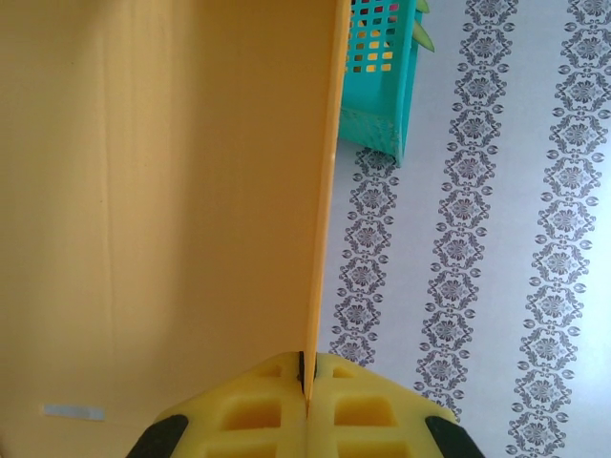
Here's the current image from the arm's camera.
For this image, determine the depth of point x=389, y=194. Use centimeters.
57.0 cm

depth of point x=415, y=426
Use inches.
2.3 in

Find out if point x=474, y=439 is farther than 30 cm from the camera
yes

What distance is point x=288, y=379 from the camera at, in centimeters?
7.6 cm

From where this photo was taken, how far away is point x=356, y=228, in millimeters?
579 mm

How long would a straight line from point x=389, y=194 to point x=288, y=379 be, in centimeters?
51.8 cm

